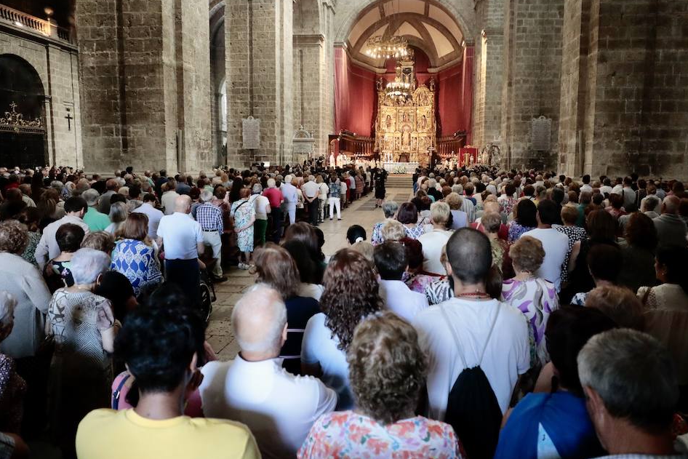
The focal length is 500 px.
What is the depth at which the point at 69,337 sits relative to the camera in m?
2.82

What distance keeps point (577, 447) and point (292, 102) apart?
17.0m

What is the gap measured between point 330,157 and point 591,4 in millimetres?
16328

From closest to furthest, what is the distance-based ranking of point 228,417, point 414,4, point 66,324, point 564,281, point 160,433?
point 160,433 < point 228,417 < point 66,324 < point 564,281 < point 414,4

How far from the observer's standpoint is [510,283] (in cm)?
292

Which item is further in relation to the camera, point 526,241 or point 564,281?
point 564,281

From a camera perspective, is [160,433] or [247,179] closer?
[160,433]

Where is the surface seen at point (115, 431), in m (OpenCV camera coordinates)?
(-0.65, 0.58, 1.46)

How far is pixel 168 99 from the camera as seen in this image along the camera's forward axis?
30.9ft

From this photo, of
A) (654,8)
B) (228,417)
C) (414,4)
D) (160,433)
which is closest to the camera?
(160,433)

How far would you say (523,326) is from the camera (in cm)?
211

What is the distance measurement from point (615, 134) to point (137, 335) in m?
8.94

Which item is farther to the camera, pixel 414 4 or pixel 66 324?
pixel 414 4

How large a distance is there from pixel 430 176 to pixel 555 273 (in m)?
9.01

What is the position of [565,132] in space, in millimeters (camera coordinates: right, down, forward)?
(4322, -1886, 9394)

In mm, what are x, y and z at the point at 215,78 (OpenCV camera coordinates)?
(-7489, -8908, 29360)

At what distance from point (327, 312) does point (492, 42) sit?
20752 millimetres

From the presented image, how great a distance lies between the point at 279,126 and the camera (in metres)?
16.2

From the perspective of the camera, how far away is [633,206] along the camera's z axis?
21.2 feet

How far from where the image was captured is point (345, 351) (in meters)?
2.32

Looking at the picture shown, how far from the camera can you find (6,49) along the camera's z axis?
16.4 meters

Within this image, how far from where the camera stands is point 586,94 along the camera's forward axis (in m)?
8.70

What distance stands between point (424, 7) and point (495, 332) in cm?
3136
